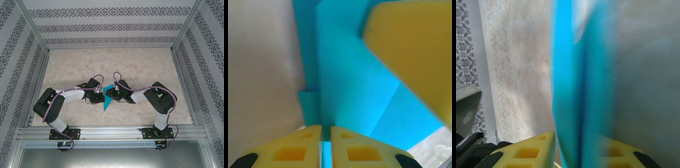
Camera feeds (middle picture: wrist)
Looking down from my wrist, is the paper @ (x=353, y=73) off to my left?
No.
